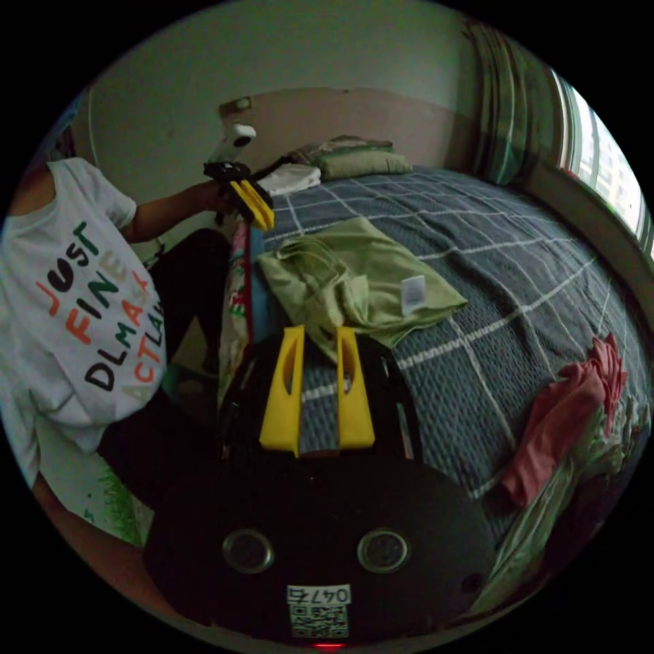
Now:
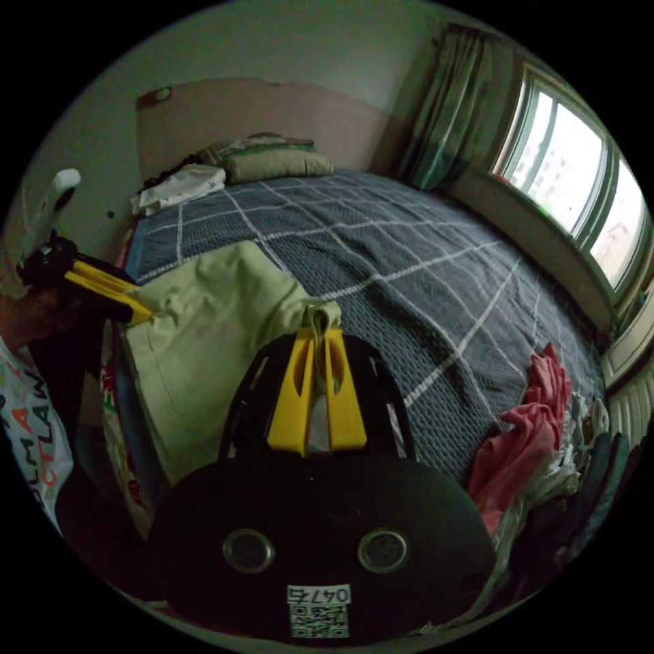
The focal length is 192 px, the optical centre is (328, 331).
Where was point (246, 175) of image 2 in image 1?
[338, 173]
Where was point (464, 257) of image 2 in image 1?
[535, 245]
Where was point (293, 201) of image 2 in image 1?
[382, 194]
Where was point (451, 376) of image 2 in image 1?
[515, 326]
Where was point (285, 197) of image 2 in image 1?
[374, 190]
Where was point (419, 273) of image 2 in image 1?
[492, 251]
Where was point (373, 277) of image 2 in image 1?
[452, 248]
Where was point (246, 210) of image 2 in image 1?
[345, 200]
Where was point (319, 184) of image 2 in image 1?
[402, 180]
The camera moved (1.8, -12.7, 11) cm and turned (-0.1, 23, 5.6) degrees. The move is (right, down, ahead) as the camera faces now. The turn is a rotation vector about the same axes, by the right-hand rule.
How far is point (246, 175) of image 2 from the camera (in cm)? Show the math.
Same point in image 1: (338, 173)
Lens distortion: too large to triangulate
Estimated depth ~ 70.2 cm
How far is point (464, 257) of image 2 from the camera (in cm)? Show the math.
Same point in image 1: (535, 245)
Lens distortion: too large to triangulate
Estimated depth ~ 65.3 cm
